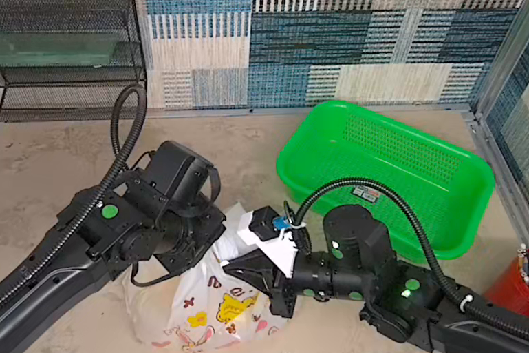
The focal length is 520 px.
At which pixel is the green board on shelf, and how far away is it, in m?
(20, 49), 1.001 m
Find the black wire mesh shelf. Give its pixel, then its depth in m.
(45, 41), 1.091 m
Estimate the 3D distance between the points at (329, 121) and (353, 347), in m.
0.464
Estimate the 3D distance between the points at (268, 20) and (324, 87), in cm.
23.6
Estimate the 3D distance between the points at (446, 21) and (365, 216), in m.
0.692
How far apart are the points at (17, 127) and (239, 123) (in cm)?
52.4
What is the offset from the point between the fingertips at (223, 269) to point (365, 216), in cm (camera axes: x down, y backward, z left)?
-8.7, 12.9, -16.0
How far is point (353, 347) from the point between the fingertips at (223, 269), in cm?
31.8
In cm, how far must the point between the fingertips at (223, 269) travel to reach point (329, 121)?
51.6
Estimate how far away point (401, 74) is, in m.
1.206
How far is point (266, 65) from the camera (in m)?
1.182
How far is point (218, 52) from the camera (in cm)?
115.3
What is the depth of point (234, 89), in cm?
123.1
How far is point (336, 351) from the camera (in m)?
0.877
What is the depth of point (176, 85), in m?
1.215
